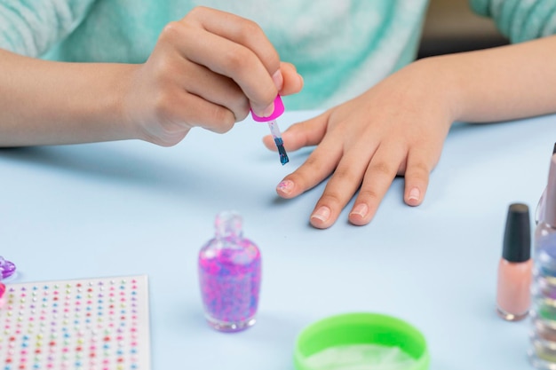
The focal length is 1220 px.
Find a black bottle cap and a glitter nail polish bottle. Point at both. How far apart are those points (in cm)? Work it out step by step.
Black bottle cap: at (517, 234), depth ~ 65.3 cm
Glitter nail polish bottle: at (229, 276), depth ~ 66.0 cm
Offset in the image plane ~ 15.6 cm
Depth offset = 66.0 - 65.3 = 0.7 cm
Distance = sqrt(offset in the image plane**2 + depth offset**2) = sqrt(15.6**2 + 0.7**2) = 15.6 cm
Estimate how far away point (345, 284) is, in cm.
70.8
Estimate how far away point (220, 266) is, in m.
0.661
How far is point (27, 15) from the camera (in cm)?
94.2
